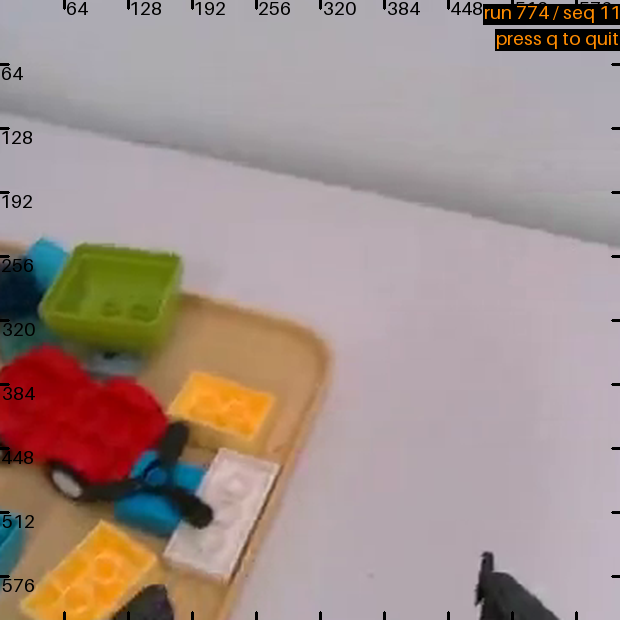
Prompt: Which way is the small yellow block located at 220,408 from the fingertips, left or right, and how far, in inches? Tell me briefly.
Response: Probably 2.1 inches left.

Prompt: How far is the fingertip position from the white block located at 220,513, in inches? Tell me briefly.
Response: Approximately 8.9 inches.

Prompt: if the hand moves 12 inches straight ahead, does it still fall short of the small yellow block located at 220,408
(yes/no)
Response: no

